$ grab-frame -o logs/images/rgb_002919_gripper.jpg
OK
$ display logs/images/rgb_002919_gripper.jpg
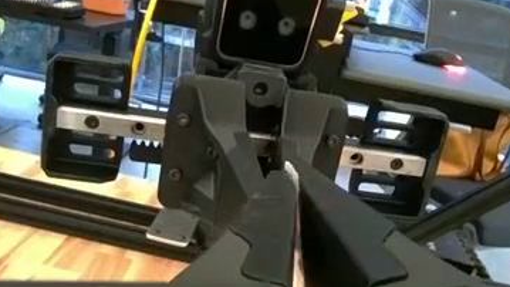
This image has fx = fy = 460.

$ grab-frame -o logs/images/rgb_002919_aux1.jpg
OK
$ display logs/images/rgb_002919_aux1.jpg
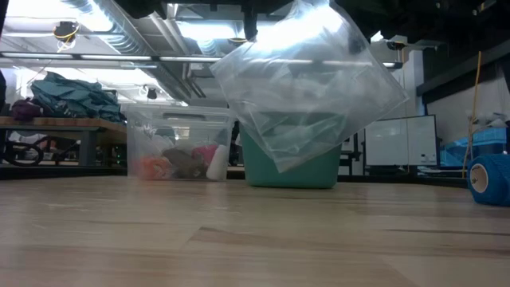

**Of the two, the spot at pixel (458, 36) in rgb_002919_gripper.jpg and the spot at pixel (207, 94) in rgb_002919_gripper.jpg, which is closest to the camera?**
spot at pixel (207, 94) in rgb_002919_gripper.jpg

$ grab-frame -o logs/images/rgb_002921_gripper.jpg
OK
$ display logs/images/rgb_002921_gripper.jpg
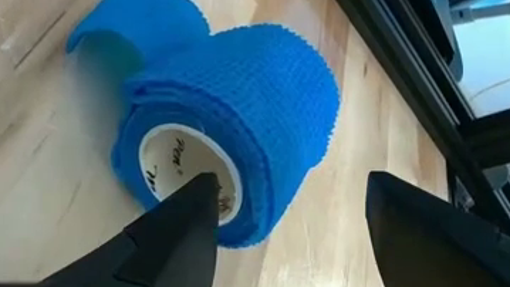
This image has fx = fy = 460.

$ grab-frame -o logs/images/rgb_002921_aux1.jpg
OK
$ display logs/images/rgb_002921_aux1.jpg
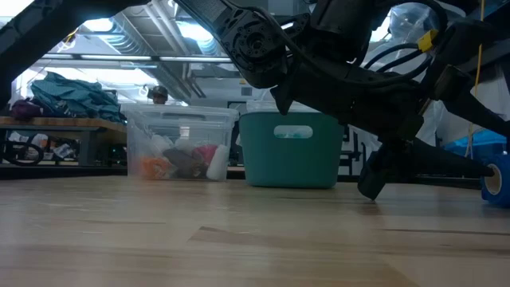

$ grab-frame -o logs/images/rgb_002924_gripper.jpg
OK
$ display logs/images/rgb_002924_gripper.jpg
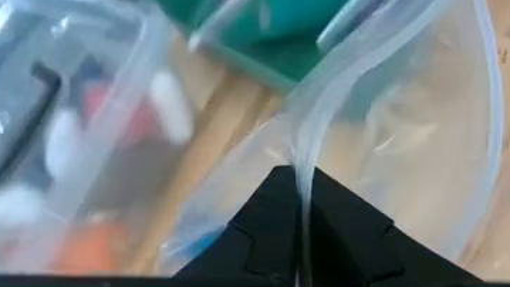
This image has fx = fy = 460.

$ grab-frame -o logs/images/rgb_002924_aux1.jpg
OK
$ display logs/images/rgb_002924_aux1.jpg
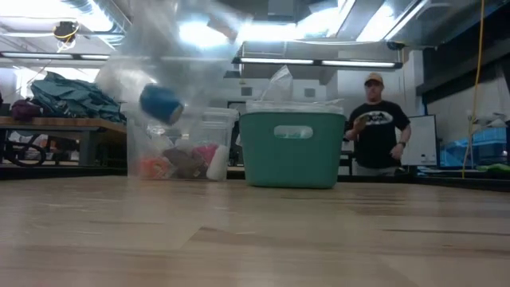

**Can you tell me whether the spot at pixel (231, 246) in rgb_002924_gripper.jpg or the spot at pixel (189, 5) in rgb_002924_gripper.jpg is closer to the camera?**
spot at pixel (231, 246) in rgb_002924_gripper.jpg

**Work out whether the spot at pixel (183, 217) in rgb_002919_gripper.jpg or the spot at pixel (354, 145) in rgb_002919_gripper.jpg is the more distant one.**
spot at pixel (183, 217) in rgb_002919_gripper.jpg

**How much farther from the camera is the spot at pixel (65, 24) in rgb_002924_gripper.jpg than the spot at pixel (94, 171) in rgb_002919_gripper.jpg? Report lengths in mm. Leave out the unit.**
138

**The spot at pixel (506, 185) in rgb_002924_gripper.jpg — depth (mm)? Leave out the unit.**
394

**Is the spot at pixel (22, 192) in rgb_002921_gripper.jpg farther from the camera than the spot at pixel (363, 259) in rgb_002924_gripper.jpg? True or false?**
true

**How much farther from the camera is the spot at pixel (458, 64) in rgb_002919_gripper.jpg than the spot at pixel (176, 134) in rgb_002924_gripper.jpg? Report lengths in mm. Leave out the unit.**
657

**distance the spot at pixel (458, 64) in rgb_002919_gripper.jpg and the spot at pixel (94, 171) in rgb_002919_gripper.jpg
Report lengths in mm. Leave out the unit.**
1067

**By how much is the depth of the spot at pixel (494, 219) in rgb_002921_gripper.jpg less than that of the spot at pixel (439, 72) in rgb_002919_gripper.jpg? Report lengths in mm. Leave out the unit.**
579

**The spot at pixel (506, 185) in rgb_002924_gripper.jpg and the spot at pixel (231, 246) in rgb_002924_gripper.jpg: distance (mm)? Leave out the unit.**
390

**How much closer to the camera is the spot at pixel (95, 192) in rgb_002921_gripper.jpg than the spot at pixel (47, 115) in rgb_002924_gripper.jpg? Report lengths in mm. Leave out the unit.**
206

